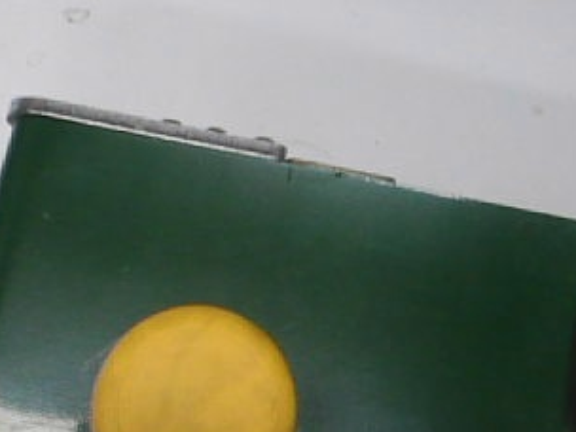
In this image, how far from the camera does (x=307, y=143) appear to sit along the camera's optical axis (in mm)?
335

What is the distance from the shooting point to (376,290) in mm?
260

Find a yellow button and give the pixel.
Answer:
(194, 410)

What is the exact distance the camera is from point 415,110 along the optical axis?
1.130 ft

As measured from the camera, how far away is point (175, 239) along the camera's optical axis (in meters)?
0.257

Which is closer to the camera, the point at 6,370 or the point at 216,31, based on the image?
the point at 6,370

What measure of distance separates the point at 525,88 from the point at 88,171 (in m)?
0.178

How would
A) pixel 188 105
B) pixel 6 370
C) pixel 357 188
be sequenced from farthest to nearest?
pixel 188 105 → pixel 357 188 → pixel 6 370

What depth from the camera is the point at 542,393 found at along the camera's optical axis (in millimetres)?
258

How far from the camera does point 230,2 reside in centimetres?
35.0

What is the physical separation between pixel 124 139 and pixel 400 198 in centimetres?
8.1

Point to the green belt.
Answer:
(474, 372)

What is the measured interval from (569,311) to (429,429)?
0.172ft

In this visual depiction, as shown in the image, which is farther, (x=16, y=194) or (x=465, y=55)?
(x=465, y=55)

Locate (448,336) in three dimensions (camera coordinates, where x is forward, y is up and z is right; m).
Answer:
(0.259, -0.033, 0.044)

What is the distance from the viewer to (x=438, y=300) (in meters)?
0.262

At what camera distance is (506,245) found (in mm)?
268

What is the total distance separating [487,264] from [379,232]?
0.032m

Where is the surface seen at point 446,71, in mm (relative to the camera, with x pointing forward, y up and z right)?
(352, 55, 60)
